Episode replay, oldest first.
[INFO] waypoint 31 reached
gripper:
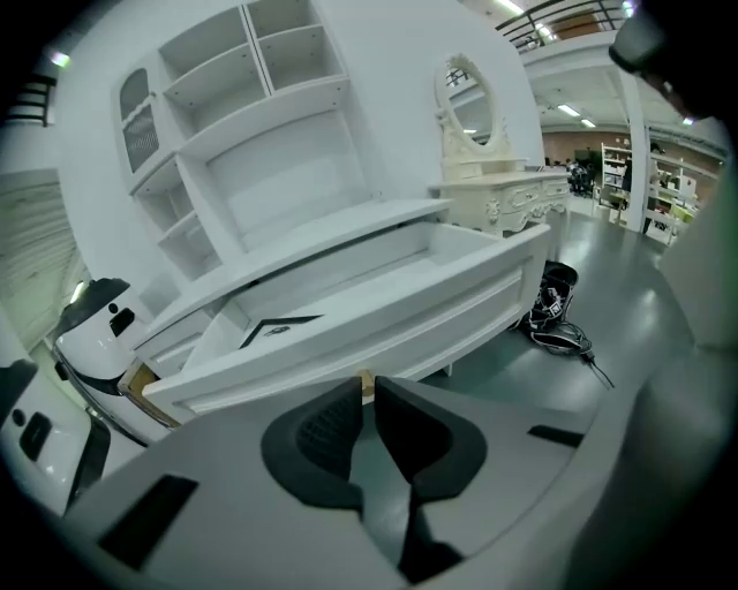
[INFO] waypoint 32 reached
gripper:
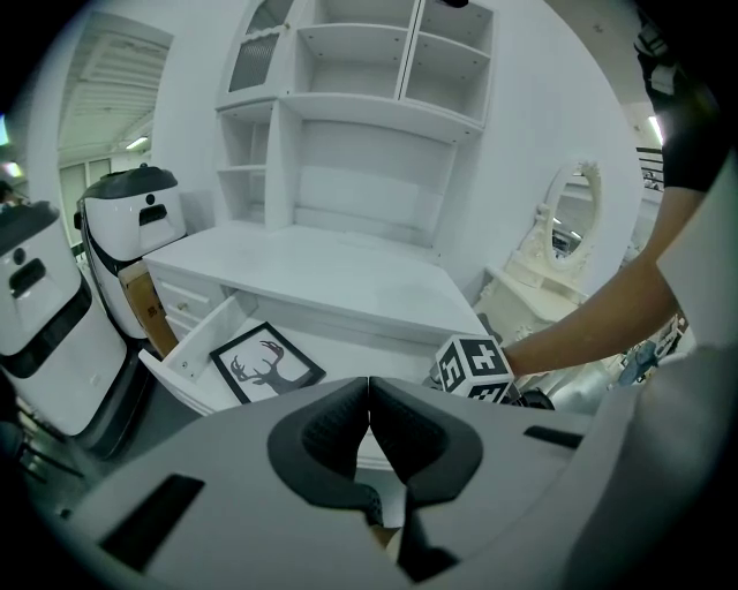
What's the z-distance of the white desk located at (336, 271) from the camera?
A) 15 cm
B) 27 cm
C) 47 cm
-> C) 47 cm
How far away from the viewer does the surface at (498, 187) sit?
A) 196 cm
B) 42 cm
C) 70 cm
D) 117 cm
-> C) 70 cm
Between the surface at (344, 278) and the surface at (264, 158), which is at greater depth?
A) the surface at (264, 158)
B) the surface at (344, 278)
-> A) the surface at (264, 158)
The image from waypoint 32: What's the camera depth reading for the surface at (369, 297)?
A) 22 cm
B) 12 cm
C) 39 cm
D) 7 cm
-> C) 39 cm
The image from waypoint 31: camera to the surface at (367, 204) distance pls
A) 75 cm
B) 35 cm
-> A) 75 cm
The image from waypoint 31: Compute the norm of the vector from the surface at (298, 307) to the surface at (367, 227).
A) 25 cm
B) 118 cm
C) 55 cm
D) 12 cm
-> A) 25 cm
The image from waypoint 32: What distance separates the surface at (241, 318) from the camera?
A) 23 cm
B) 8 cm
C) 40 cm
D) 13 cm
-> C) 40 cm
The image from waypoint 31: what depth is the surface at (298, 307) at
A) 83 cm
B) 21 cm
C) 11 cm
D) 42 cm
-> D) 42 cm
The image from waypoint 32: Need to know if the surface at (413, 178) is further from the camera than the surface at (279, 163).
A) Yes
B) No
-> A) Yes
